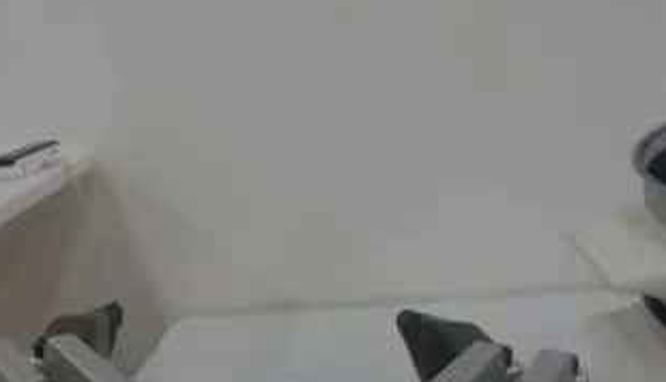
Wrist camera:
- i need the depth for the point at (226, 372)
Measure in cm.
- The point at (226, 372) sits about 68.5 cm away.
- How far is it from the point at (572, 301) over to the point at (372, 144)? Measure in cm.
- roughly 24.0 cm
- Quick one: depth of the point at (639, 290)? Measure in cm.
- Its depth is about 32.9 cm.
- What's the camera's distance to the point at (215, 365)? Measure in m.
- 0.696 m.
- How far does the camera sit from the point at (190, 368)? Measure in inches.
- Approximately 27.7 in.
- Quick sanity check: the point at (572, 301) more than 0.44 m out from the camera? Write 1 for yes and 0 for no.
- 1
